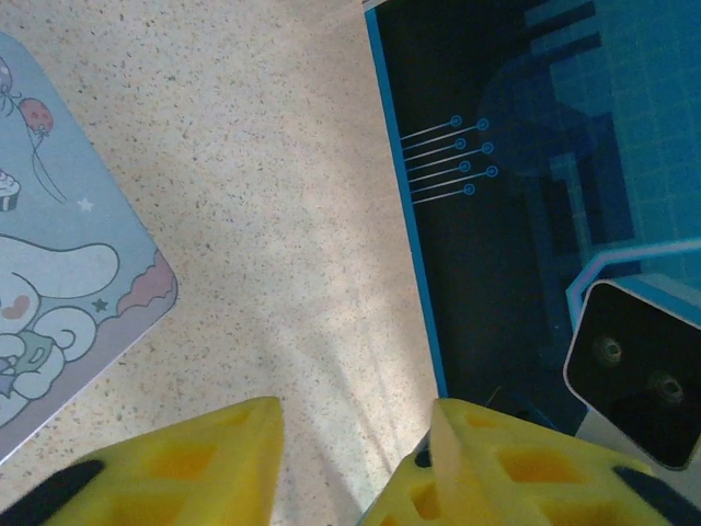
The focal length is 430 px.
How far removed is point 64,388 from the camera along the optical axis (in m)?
0.157

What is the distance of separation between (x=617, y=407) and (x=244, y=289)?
0.906 ft

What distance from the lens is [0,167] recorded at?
0.494 ft

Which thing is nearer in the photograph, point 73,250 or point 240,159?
point 73,250

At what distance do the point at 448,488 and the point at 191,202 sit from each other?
0.286m

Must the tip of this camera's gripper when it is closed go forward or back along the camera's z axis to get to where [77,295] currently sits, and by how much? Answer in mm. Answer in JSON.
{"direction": "forward", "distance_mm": 73}

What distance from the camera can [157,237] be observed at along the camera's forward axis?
0.286 meters

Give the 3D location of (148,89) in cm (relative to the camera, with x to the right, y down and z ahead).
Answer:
(-14.3, -12.2, 29.8)

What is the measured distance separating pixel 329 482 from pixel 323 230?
9.81 inches

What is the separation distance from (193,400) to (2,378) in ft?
0.517

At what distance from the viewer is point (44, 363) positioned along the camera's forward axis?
0.502 feet

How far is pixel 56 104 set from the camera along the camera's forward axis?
170mm

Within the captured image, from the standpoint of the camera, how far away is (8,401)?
142 mm

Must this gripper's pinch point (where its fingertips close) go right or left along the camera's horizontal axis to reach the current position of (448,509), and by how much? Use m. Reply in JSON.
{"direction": "right", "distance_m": 0.017}

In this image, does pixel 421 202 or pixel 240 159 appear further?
pixel 421 202

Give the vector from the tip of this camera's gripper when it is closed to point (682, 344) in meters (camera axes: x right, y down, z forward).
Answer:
(0.085, -0.013, 0.016)

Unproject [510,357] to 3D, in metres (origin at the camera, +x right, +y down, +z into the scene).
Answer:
(0.250, 0.148, 0.661)

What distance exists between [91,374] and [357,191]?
41.5cm

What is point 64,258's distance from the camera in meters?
0.164

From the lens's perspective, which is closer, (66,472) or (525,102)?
(66,472)

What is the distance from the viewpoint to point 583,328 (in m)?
0.138

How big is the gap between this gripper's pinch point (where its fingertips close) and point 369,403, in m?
0.411

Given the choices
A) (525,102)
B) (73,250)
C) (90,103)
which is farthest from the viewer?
(525,102)

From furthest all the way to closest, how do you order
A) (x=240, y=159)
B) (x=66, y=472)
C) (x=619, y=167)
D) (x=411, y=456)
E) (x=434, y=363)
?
(x=434, y=363)
(x=619, y=167)
(x=240, y=159)
(x=411, y=456)
(x=66, y=472)

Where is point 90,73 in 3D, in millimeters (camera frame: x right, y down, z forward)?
(-163, -118, 263)

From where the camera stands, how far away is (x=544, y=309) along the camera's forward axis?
631 mm

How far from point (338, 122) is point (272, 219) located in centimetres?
20.1
